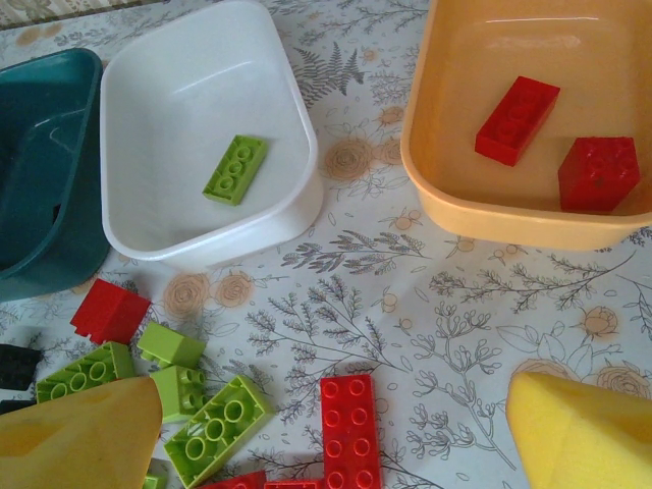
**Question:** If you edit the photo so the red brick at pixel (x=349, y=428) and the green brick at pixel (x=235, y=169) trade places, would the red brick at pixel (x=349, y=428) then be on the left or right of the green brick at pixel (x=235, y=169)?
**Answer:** left

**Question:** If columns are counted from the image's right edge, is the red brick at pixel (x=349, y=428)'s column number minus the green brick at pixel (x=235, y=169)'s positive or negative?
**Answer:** negative

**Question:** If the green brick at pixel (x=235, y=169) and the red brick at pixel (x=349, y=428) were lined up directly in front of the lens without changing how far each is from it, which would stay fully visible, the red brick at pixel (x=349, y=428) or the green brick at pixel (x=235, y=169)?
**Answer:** the red brick

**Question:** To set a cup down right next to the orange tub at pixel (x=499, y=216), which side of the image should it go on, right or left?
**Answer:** right

